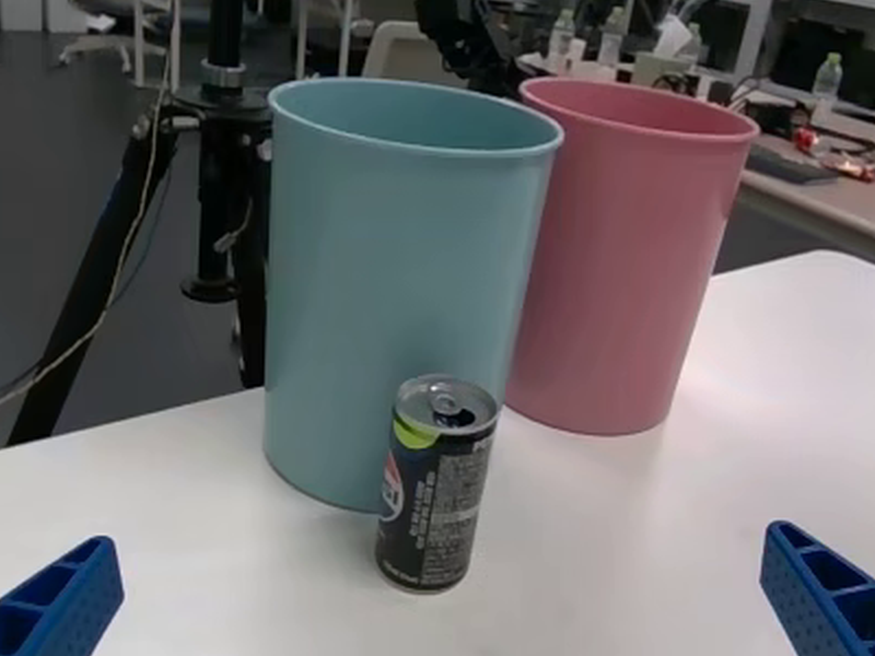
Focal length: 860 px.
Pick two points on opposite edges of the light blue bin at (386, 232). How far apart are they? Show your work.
Real size ≈ 14.2 cm
Opposite edges: (269, 293), (520, 297)
Size in pixels = sqrt((520 - 269)^2 + (297 - 293)^2) = 251 px
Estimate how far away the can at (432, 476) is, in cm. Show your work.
Real size ≈ 11.2 cm
Opposite edges: (411, 588), (452, 378)
Size in pixels = sqrt((452 - 411)^2 + (588 - 378)^2) = 214 px
Depth = focal length * real size / size in pixels = 860 * 11.2 / 214 = 45.0 cm
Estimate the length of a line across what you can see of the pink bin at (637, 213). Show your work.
Real size ≈ 26.3 cm
Opposite edges: (612, 433), (641, 89)
Size in pixels = sqrt((641 - 612)^2 + (433 - 89)^2) = 345 px
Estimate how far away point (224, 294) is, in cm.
95.8
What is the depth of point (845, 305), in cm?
93.0
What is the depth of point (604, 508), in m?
0.538
